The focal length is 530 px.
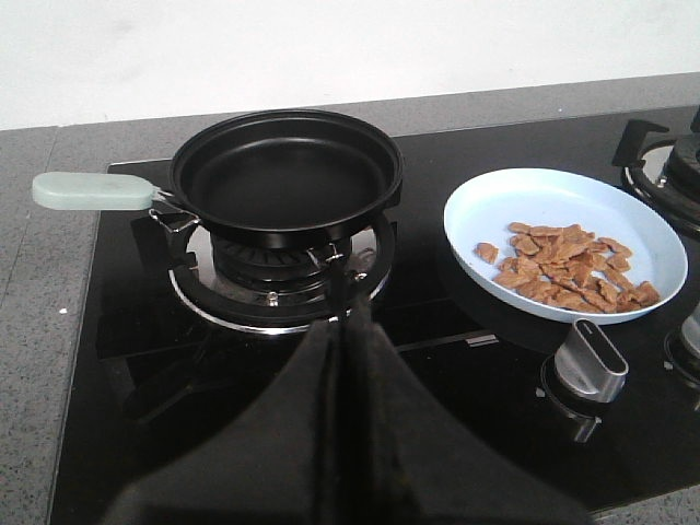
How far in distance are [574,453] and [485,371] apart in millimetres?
69

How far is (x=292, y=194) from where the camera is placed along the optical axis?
0.395m

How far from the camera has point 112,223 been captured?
18.24 inches

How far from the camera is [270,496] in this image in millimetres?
57

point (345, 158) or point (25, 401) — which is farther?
point (345, 158)

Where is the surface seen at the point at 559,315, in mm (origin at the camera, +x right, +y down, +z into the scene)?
(143, 53, 370)

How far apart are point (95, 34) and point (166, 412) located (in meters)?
0.413

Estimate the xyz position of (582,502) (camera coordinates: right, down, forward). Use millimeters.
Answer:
(124, 142, 290)

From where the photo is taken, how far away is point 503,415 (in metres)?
0.330

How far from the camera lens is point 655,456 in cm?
31.2

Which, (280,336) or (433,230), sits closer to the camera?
(280,336)

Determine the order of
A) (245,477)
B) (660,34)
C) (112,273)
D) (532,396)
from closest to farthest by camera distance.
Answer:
(245,477), (532,396), (112,273), (660,34)

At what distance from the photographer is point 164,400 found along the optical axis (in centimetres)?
32.8

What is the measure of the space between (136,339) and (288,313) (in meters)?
0.104

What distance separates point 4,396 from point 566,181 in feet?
1.544

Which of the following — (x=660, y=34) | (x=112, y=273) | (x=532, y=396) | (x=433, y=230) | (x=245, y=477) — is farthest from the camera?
(x=660, y=34)

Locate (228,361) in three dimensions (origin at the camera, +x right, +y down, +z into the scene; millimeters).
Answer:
(-80, 81, 352)

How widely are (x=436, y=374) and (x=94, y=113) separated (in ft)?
1.568

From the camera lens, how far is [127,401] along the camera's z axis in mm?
328

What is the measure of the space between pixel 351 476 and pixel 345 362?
26mm

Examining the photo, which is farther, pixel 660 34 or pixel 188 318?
pixel 660 34

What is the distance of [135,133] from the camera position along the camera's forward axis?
1.931ft

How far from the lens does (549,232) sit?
1.467 ft
